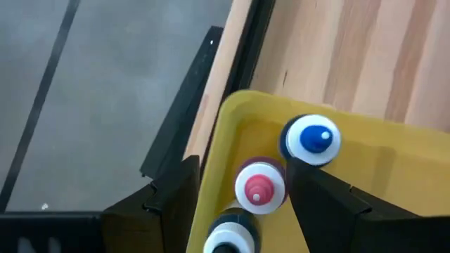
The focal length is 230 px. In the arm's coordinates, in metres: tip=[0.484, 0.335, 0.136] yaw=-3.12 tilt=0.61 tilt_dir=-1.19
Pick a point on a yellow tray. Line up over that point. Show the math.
Yellow tray: pixel (372, 152)
Going straight down, the gripper lands at: (251, 169)
Gap right in the image ~ 0.093 m
Gap up in the image ~ 0.017 m
Image right, in the arm's axes = (cos(yaw), sin(yaw)) = (cos(-3.12), sin(-3.12)) = (-1.000, -0.022)
Image up, in the arm's axes = (-sin(yaw), cos(yaw)) = (0.022, -1.000)
Move = gap right * image right + gap up * image up = 0.093 * (-1.000, -0.022) + 0.017 * (0.022, -1.000) = (-0.093, -0.019) m
New position = tip + move = (0.484, 0.335) + (-0.093, -0.019) = (0.391, 0.316) m
Distance to move = sqrt((-0.093)**2 + (-0.019)**2) = 0.095 m
Lined up already (within 0.02 m)? 0.095 >= 0.02, so no
